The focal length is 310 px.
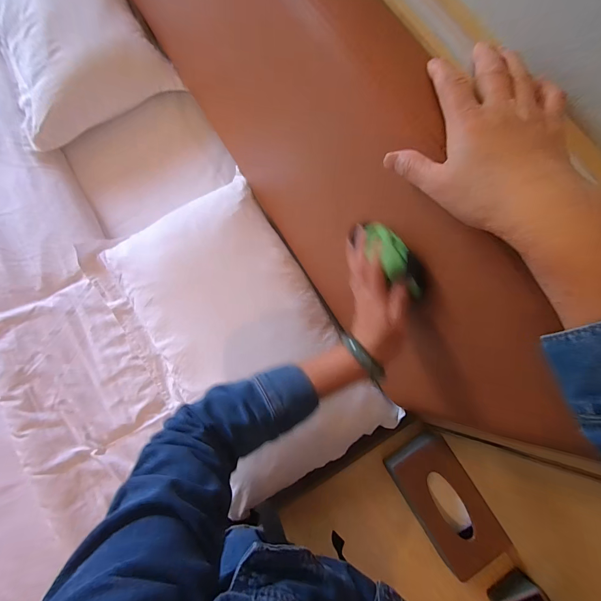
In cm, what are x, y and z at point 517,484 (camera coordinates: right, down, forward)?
(35.5, 30.2, 52.2)

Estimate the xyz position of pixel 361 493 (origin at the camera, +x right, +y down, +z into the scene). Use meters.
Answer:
(0.135, 0.434, 0.701)

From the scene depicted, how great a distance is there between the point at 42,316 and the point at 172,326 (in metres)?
0.347

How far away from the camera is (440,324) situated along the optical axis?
0.355 metres

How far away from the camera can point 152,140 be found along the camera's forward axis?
37.25 inches

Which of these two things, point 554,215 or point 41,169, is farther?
point 41,169

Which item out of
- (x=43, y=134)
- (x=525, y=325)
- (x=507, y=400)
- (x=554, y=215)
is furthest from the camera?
(x=43, y=134)

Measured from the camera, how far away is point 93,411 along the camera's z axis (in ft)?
2.230

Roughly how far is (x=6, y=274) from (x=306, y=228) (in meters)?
0.736

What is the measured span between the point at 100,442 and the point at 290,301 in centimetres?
52.0

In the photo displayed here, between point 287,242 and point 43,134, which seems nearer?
point 287,242

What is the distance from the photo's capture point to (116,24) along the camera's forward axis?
869mm

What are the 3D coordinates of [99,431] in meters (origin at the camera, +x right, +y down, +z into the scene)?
(-0.446, 0.290, 0.671)

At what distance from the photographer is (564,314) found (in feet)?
0.664

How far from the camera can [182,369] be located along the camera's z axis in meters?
0.681

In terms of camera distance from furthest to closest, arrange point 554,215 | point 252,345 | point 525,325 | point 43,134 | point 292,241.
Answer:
point 43,134 → point 292,241 → point 252,345 → point 525,325 → point 554,215

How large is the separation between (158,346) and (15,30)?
1.041 metres

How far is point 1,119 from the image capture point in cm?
86.2

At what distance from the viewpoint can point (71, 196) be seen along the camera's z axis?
845mm

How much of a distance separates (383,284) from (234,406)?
21.6 cm

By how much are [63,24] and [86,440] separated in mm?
1066

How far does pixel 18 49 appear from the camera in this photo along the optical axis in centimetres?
91.0

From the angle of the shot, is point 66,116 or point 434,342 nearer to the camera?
point 434,342
